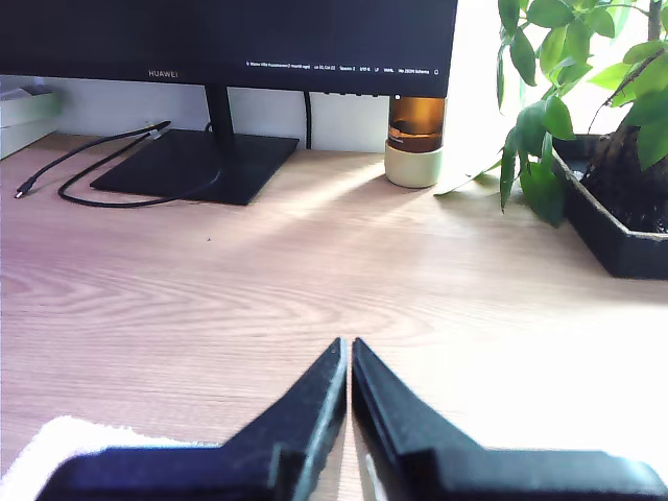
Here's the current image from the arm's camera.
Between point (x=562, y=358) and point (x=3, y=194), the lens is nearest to point (x=562, y=358).
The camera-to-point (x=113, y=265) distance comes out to 386 millimeters.
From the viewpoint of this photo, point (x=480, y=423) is 251 millimeters away.
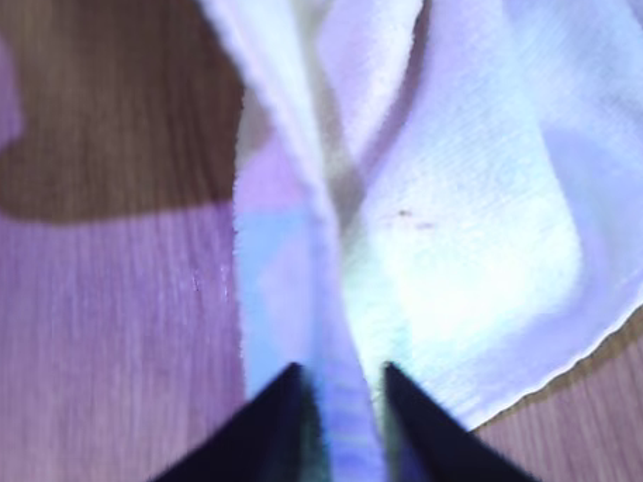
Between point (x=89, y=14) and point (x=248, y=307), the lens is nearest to point (x=248, y=307).
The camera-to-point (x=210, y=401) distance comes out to 165 millimeters.
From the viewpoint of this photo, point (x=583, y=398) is 157 millimeters away.
